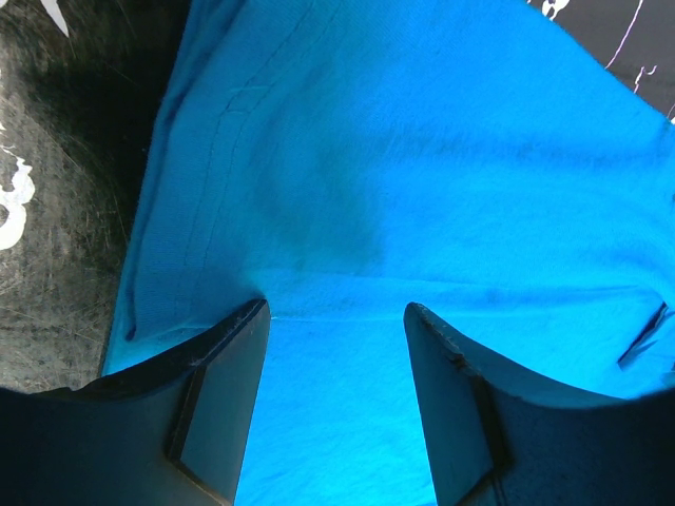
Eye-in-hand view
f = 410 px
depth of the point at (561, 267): 229mm
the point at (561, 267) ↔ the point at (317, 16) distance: 192mm
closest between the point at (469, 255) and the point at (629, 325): the point at (469, 255)
